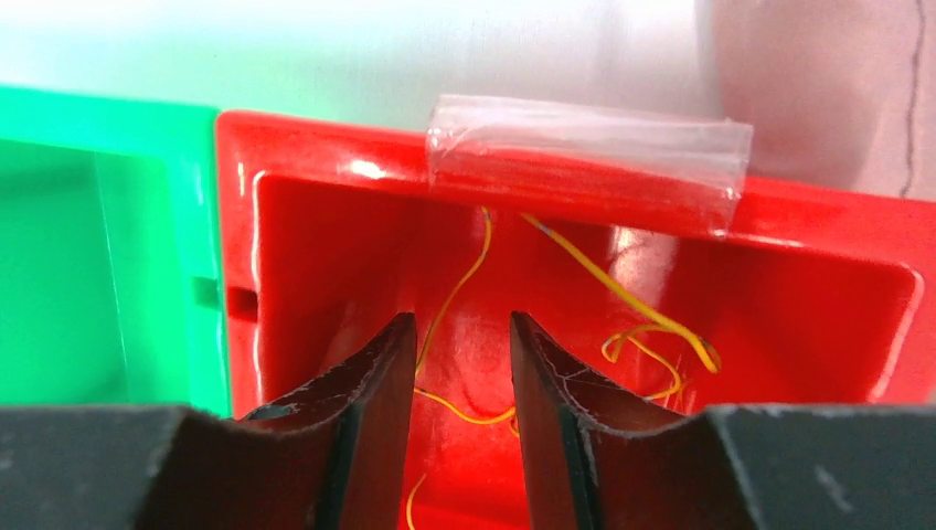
Input: If someone accidentally deleted half the image and the part of the green tray at pixel 115,339 vanished, which half went, left or right?
A: left
B: right
Output: A
Input: When the green tray at pixel 115,339 is dragged toward the photo's centre, which side of it leads, right or left?
A: left
B: right
Output: B
